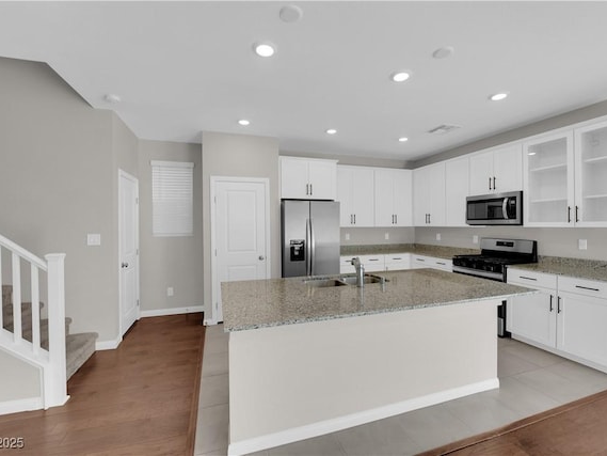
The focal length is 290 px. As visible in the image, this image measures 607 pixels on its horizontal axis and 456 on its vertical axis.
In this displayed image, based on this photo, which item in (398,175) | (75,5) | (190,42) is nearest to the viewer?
(75,5)

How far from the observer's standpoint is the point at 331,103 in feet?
9.73

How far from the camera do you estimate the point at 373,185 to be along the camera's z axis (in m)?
5.10

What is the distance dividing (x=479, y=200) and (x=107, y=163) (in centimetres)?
460

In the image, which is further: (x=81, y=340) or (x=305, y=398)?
(x=81, y=340)

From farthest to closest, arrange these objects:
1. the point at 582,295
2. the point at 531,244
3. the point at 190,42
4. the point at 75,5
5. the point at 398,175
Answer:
the point at 398,175
the point at 531,244
the point at 582,295
the point at 190,42
the point at 75,5

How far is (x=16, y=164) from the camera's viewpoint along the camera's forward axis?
2.91 m

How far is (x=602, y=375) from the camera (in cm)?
258

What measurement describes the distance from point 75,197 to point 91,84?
1167mm

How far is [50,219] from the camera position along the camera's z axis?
2.98 m

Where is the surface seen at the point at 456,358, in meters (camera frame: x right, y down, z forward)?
(1.17, 1.00, 2.24)

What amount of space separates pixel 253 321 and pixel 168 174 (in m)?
3.53

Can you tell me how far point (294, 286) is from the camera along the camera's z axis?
2.27 metres

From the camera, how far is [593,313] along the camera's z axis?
8.62 ft

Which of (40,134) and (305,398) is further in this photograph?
(40,134)

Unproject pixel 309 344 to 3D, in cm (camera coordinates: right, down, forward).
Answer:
(4, 75, 188)

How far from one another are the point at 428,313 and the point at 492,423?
0.80 m

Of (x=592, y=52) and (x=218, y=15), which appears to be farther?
(x=592, y=52)

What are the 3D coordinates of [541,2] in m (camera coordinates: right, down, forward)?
(1.31, -1.24, 1.60)

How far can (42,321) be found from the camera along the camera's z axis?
290cm

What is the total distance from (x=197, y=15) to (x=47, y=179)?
2461 mm

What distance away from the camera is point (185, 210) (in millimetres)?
4401

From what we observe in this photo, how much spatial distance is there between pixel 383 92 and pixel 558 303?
2694 mm
